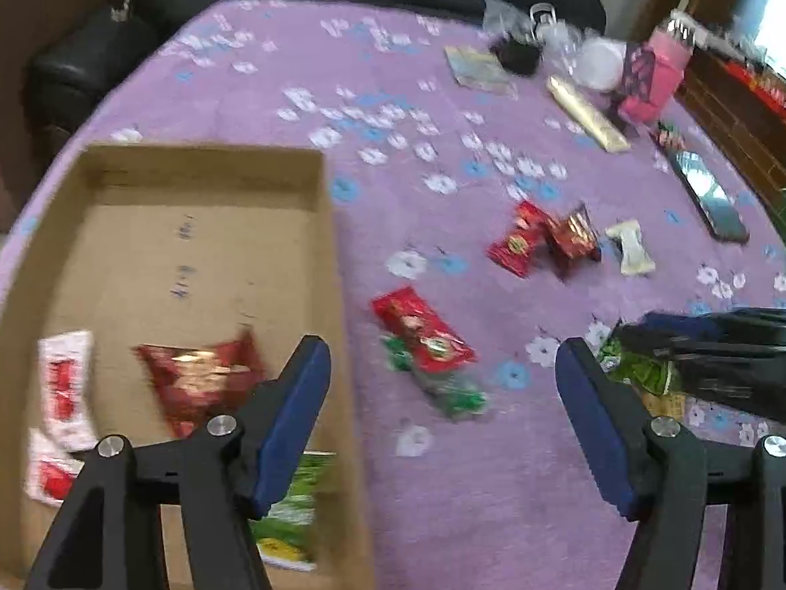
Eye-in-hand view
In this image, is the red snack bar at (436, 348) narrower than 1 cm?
No
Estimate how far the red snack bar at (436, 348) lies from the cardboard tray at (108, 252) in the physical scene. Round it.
23 cm
